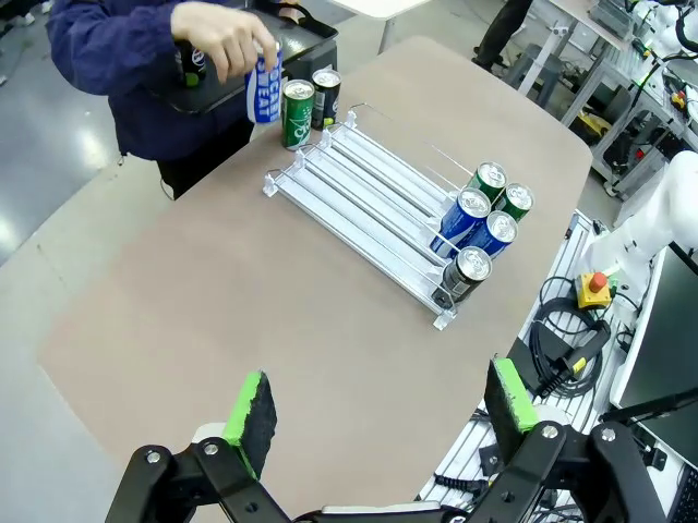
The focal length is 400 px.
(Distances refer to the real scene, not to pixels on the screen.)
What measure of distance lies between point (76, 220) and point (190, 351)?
4.796 feet

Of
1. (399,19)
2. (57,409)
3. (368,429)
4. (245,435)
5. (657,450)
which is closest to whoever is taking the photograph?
(245,435)

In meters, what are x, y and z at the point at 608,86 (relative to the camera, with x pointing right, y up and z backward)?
(1.812, 1.255, -2.126)

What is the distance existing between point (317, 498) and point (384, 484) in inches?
3.76

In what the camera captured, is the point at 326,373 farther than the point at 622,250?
No

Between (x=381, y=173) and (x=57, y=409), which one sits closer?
(x=381, y=173)

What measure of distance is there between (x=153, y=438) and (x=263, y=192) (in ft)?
1.430

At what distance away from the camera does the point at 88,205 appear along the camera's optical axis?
1.565m

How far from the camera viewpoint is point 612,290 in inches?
31.81

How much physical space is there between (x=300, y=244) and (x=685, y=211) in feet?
2.431

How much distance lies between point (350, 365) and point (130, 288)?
14.30 inches

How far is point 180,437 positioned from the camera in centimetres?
48.1

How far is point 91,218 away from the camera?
153.7 centimetres

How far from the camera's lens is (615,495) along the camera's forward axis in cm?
7.1

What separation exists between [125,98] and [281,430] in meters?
0.653

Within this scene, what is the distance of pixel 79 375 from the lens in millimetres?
486

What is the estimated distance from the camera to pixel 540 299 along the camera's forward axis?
0.834m

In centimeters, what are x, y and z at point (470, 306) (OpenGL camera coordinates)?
(20.4, -6.7, -63.4)

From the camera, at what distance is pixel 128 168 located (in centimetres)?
168.2

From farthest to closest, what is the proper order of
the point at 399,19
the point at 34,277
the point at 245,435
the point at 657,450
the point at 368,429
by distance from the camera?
the point at 399,19, the point at 34,277, the point at 657,450, the point at 368,429, the point at 245,435

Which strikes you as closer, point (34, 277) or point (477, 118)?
point (477, 118)

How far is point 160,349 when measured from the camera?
20.76 inches

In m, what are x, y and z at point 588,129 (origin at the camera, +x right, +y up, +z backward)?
(1.532, 0.876, -2.088)
